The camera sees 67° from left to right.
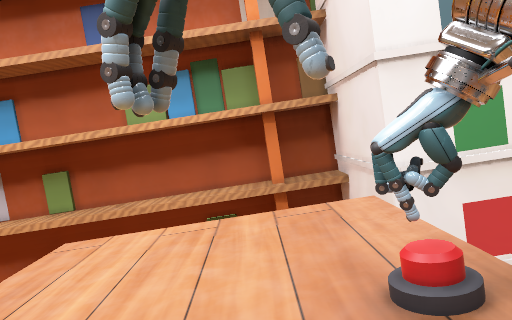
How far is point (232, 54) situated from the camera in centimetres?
209.8

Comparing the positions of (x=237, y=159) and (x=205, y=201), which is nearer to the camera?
(x=205, y=201)

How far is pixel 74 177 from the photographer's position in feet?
6.995

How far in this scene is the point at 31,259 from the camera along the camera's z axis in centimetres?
216.1

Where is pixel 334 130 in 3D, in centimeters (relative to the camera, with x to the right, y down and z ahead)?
(41.6, -15.6, 207.1)

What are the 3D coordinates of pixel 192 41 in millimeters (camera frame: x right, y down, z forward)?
(-315, -587, 1936)

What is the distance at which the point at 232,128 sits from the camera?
2.126 meters

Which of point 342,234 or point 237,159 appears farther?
point 237,159

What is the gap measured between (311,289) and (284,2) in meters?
0.334

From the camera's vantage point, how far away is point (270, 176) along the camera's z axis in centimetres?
214.7

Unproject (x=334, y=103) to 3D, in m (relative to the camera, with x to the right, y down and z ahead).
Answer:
(0.396, -0.285, 1.973)

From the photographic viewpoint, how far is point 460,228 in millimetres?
1314

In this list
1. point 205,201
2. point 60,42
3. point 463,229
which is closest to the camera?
point 463,229

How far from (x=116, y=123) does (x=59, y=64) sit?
398 millimetres

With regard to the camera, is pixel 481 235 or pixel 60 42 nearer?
pixel 481 235

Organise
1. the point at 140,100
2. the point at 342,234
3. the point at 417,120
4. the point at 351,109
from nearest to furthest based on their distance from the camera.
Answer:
1. the point at 140,100
2. the point at 417,120
3. the point at 342,234
4. the point at 351,109

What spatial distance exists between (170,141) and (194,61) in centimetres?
45.0

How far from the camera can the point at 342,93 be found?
1.780 meters

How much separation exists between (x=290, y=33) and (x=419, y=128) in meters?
0.219

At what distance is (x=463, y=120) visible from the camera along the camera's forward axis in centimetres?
128.8

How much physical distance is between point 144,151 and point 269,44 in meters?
0.890

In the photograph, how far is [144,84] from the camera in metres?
0.221

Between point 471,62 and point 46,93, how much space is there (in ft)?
7.271
